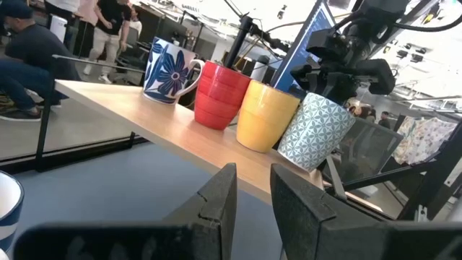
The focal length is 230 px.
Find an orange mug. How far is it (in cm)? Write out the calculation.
Location: (267, 114)
Edge pixels: (251, 150), (276, 89)
Apparent size = √((276 - 251)² + (150 - 89)²) = 66 px
Real size ≈ 10.4 cm
Depth = focal length × real size / apparent size = 230 × 10.4 / 66 = 36.2 cm
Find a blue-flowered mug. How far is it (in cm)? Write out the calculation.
Location: (167, 70)
Edge pixels: (162, 102), (180, 47)
Apparent size = √((180 - 162)² + (102 - 47)²) = 58 px
Real size ≈ 10.6 cm
Depth = focal length × real size / apparent size = 230 × 10.6 / 58 = 42.0 cm
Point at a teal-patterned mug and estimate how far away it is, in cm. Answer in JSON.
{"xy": [315, 130], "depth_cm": 33.2}
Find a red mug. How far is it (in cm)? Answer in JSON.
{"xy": [222, 94], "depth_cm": 38.3}
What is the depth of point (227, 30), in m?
4.141
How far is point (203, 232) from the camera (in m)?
0.043
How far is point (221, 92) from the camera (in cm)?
38.2
